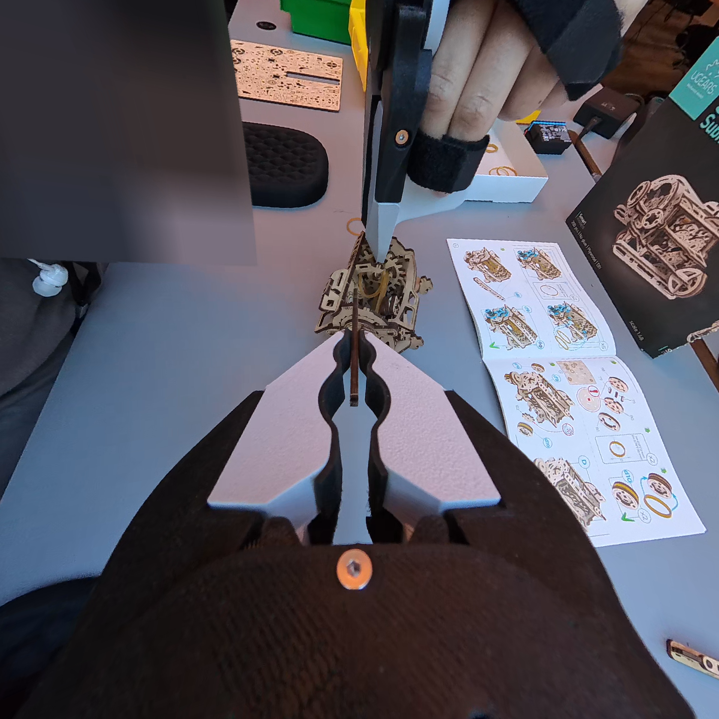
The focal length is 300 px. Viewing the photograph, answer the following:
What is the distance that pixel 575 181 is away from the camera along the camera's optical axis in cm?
43.0

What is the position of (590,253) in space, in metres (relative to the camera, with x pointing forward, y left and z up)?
(0.353, -0.271, 0.124)

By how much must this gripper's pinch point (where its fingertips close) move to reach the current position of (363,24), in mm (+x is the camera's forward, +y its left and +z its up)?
(302, -7, 492)

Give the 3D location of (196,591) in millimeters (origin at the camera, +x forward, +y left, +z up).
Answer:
(48, 26, -37)

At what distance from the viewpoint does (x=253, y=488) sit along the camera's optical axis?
0.220ft

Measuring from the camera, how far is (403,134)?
5.20 inches

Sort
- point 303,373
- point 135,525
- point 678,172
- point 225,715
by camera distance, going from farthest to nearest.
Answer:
point 678,172, point 303,373, point 135,525, point 225,715

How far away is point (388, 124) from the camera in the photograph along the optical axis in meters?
0.126

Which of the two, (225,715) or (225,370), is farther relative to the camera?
(225,370)

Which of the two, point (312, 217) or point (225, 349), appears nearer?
point (225, 349)

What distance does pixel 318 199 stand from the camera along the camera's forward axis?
34.7 centimetres

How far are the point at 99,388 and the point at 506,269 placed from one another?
39.1 cm

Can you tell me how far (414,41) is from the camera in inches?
4.25

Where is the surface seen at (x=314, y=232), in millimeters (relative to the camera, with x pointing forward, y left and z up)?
(323, 49, 136)

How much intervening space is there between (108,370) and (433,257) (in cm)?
31.4

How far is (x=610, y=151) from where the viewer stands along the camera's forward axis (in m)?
0.481

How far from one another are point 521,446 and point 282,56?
659 millimetres

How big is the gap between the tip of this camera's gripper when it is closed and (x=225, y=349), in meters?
0.147

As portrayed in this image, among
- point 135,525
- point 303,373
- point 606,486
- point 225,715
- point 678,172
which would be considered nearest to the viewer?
point 225,715

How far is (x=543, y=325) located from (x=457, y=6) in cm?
25.5

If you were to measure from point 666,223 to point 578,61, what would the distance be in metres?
0.249

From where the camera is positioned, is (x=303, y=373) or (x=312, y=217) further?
(x=312, y=217)

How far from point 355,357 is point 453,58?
0.125m

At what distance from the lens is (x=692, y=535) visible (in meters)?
0.230

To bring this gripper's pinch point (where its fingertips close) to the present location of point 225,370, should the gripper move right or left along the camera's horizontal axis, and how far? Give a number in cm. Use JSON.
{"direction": "left", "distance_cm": 10.6}

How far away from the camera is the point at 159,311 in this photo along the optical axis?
259mm

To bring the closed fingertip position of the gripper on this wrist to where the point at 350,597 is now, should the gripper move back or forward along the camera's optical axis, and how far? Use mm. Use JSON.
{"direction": "back", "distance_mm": 106}
